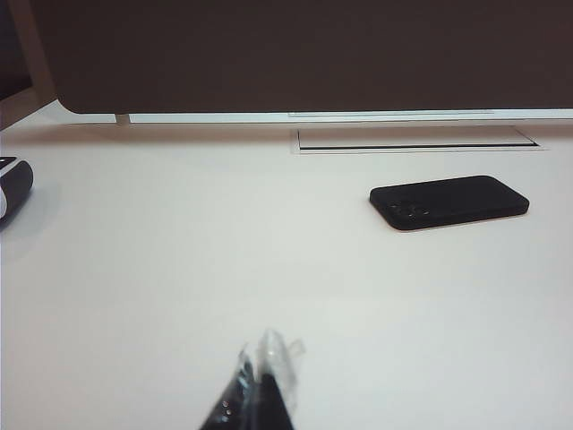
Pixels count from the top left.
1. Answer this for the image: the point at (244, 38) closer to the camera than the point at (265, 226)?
no
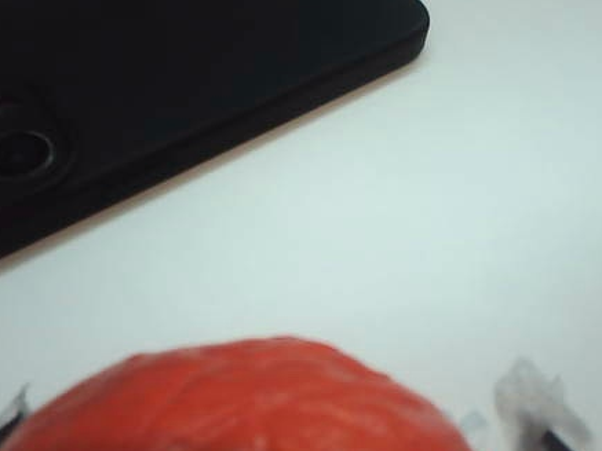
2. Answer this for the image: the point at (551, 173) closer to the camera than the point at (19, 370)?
no
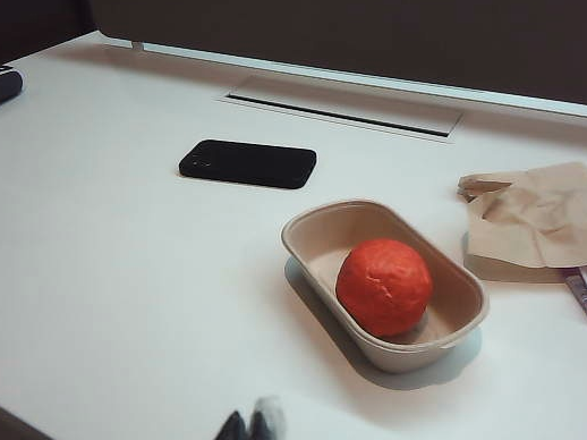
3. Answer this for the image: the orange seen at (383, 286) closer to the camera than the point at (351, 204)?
yes
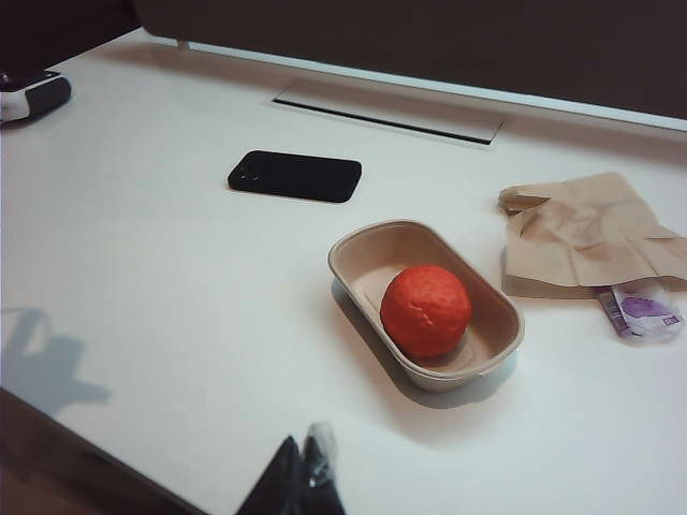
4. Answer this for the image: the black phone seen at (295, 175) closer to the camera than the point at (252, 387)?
no
